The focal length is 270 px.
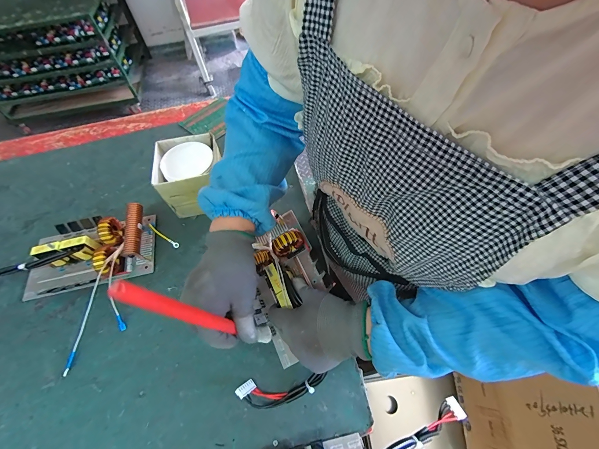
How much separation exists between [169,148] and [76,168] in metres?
0.333

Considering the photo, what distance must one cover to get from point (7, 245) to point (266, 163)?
61.6cm

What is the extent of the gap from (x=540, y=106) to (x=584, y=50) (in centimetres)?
2.5

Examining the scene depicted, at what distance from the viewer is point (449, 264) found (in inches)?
8.46

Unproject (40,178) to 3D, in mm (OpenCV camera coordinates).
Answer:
(-631, -113, 654)

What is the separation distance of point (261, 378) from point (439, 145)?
39.2 centimetres

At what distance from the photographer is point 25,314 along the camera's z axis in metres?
0.480

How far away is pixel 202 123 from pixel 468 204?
26.78 inches

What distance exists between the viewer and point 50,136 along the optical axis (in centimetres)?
75.0

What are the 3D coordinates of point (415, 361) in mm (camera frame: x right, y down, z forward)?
(114, 135, 264)

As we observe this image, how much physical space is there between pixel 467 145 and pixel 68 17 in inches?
111.15

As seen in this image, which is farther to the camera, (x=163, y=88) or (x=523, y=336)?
(x=163, y=88)

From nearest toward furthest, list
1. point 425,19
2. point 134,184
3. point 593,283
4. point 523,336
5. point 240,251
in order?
point 425,19, point 593,283, point 523,336, point 240,251, point 134,184

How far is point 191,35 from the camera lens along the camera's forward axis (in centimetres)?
187.3

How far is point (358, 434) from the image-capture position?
358 millimetres

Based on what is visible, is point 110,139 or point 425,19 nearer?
point 425,19

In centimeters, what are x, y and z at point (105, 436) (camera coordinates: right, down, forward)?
(-27.7, 30.4, 38.4)

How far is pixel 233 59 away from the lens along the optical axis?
95.53 inches

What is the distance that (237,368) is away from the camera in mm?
411

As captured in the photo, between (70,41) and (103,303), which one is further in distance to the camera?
(70,41)

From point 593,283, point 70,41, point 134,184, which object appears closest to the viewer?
point 593,283

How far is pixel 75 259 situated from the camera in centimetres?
50.9

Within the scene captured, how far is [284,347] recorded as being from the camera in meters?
0.413
